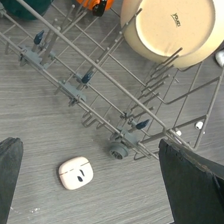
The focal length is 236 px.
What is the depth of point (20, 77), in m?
0.396
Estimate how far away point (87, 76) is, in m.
0.305
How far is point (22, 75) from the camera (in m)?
0.398
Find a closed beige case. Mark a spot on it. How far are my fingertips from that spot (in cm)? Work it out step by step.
Where the fingertips would meet: pixel (90, 143), depth ≈ 14.9 cm
Closed beige case: pixel (75, 173), depth ≈ 36.0 cm
Ahead = object depth - fingertip depth = 36.0 - 14.9 = 21.1 cm
Right of the fingertips ≈ -2.7 cm
Down from the fingertips ≈ 7.3 cm
Straight-line distance = √(ahead² + right² + down²) = √(21.1² + (-2.7)² + 7.3²) = 22.5 cm
